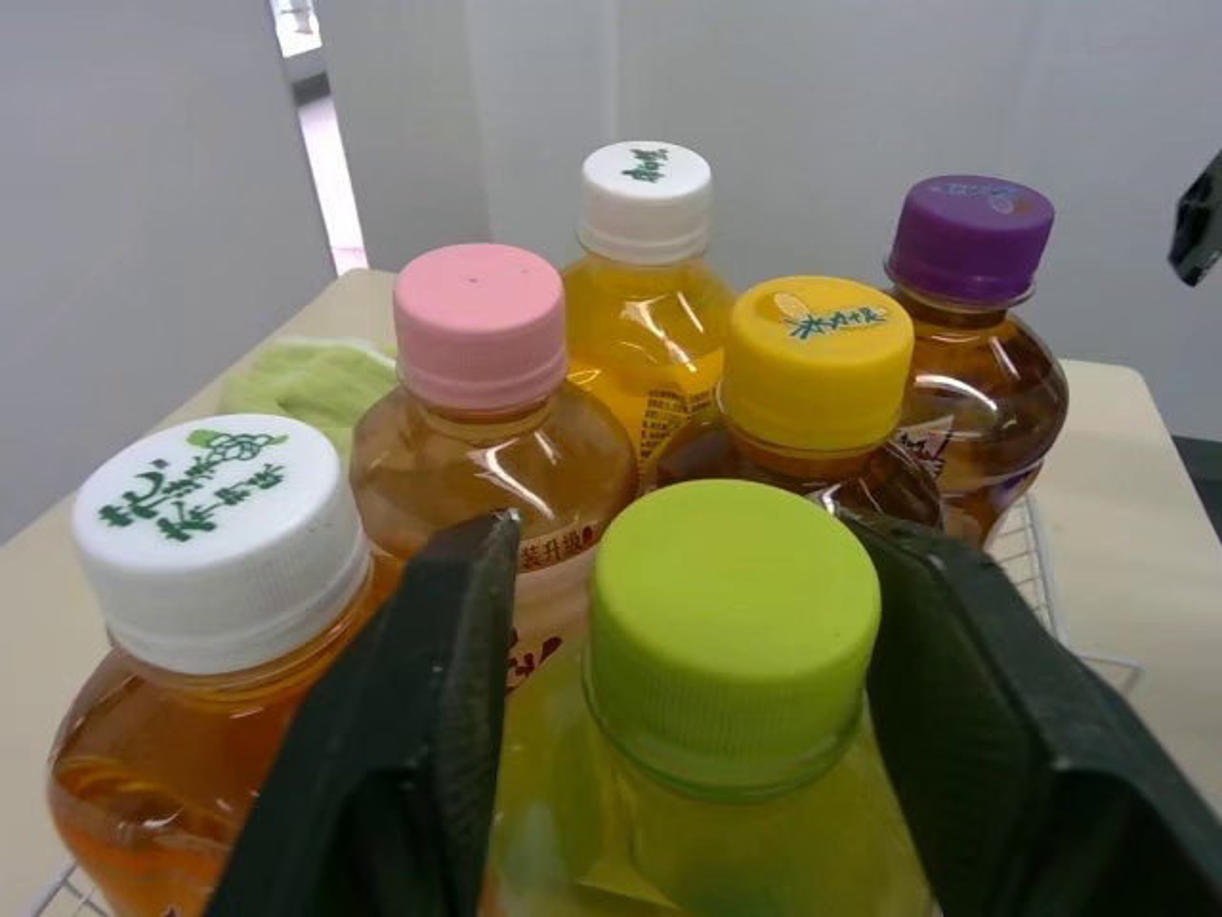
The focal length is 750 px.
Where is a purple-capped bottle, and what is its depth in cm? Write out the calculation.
Pixel: (986, 405)
Opposite edges: (966, 176), (990, 535)
Span in the image = √((990 - 966)² + (535 - 176)²) = 360 px
Physical span ≈ 8.9 cm
Distance from the camera = focal length × physical span / span in the image = 750 × 8.9 / 360 = 18.5 cm
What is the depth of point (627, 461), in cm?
15.7
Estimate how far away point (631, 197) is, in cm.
17.0
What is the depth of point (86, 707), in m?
0.11
